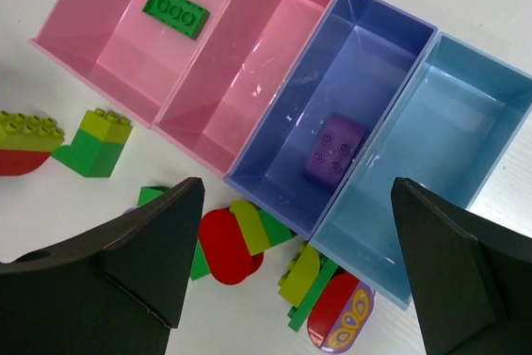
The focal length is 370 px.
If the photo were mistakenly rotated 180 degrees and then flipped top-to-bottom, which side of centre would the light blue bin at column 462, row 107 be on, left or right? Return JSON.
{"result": "left"}
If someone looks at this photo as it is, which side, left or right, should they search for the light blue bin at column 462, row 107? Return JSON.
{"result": "right"}
